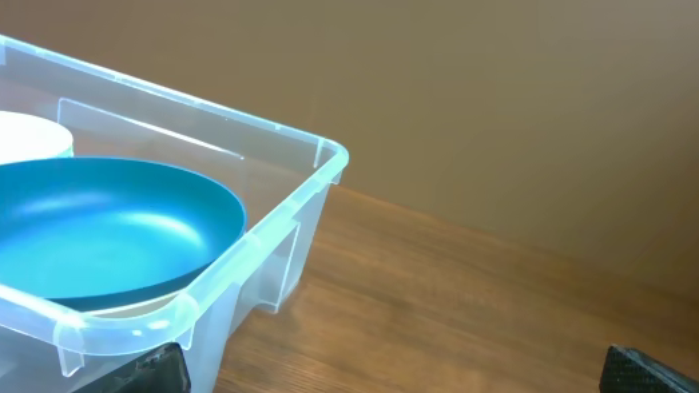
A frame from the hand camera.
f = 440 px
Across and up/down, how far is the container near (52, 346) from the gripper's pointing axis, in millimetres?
In the tool frame, pointing the fingers straight at the container near (52, 346) calls for a shift of 129mm to the left and 41mm down.
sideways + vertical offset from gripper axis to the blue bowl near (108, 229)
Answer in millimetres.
The in-plane displacement from the gripper axis to the blue bowl near (108, 229) amounts to 256mm to the left and 99mm down.
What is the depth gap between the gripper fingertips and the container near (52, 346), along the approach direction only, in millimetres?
About 49mm.
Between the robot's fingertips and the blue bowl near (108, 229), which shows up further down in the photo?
The robot's fingertips are further down in the photo.
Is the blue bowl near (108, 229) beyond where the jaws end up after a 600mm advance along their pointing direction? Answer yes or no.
no
